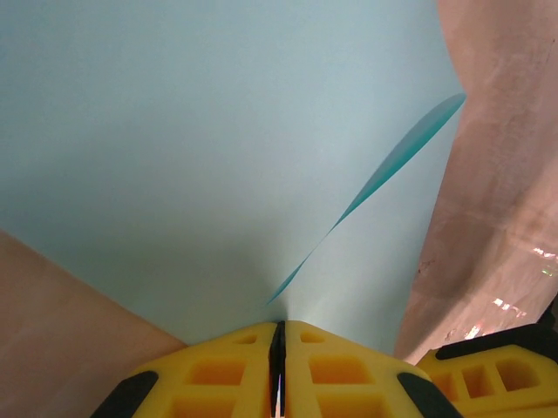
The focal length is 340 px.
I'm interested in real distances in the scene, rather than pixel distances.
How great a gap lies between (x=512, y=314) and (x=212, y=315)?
251 millimetres

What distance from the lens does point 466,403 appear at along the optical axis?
10.8 cm

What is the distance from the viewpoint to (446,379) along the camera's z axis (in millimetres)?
120

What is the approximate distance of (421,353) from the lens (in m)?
0.163

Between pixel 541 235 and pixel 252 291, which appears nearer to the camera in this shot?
pixel 252 291

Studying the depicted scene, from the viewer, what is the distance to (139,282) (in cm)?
6.4

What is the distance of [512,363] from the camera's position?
0.368 ft

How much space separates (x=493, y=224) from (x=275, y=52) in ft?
0.477

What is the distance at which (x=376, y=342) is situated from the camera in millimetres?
131

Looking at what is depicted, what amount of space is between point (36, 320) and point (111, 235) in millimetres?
18

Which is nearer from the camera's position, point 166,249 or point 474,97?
point 166,249

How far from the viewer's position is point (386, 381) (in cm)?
6.1

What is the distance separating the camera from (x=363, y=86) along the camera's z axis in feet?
0.264

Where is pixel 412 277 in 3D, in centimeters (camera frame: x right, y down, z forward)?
(5.3, 2.5, 13.0)

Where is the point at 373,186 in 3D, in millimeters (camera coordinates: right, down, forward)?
(28, -7, 96)

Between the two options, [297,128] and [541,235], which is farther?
[541,235]

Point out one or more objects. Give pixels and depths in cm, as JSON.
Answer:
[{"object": "dark narrow slit", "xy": [384, 174], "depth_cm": 9.7}, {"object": "paper", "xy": [193, 157], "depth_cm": 6.2}]

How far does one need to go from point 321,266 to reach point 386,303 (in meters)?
0.045
